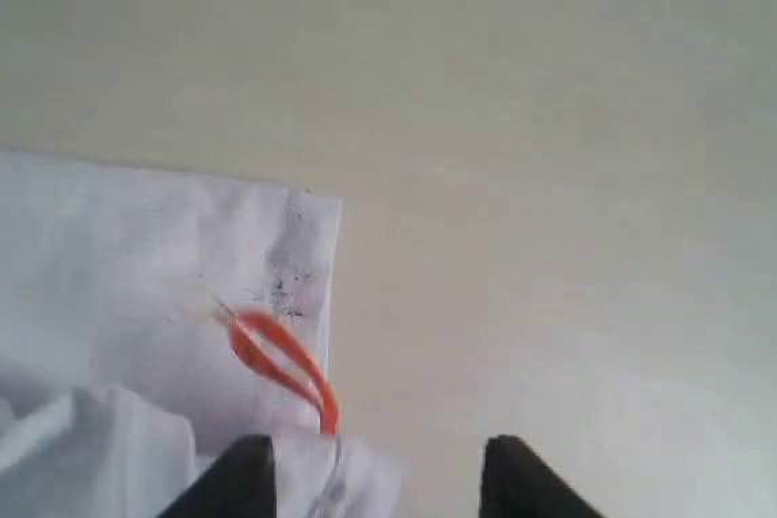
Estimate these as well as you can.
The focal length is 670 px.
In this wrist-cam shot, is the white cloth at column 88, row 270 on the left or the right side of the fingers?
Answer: left
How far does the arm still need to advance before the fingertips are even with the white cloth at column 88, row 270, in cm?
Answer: 14.0
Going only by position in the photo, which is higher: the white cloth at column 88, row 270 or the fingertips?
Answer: the white cloth at column 88, row 270
